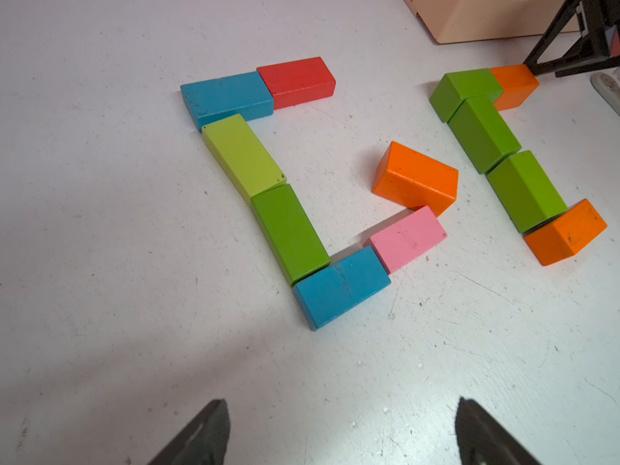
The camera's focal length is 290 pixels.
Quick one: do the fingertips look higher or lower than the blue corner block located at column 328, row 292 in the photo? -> lower
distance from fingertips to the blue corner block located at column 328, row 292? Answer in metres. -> 0.090
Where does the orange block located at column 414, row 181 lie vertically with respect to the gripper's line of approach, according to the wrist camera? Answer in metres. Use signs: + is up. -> 0.036
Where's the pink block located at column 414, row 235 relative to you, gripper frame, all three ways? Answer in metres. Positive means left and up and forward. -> -0.055, 0.003, 0.134
